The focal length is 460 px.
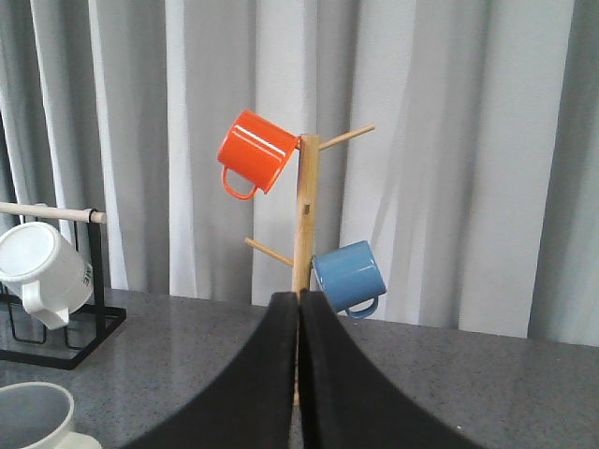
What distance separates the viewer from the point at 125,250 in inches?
29.76

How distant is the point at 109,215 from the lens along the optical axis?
743 mm

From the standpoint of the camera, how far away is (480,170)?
621 mm

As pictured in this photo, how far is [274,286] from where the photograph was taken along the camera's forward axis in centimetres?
72.8

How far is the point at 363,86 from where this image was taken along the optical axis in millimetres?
615

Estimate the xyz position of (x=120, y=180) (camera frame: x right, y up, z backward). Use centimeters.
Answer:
(-27.4, 5.2, -72.2)

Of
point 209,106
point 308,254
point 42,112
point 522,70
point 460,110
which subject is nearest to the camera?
point 308,254

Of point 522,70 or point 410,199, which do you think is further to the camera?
point 410,199

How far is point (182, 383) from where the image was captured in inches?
21.46

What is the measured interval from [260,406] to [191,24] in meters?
0.644

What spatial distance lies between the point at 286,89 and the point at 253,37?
0.088 metres

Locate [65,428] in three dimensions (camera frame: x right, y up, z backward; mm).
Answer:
(-170, -158, -341)

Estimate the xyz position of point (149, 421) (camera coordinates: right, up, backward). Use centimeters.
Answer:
(-15.3, -21.6, -48.4)

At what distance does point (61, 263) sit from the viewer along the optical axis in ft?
1.748

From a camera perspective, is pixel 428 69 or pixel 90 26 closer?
pixel 428 69

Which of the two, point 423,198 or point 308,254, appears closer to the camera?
point 308,254

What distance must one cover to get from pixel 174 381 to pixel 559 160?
1.851ft

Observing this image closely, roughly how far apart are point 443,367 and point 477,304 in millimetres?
126

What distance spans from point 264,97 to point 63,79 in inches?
12.39

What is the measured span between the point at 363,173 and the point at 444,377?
0.283 meters

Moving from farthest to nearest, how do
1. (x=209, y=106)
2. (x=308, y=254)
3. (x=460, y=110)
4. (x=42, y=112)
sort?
(x=42, y=112)
(x=209, y=106)
(x=460, y=110)
(x=308, y=254)

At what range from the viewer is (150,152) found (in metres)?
0.732

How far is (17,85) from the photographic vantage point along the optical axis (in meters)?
0.716
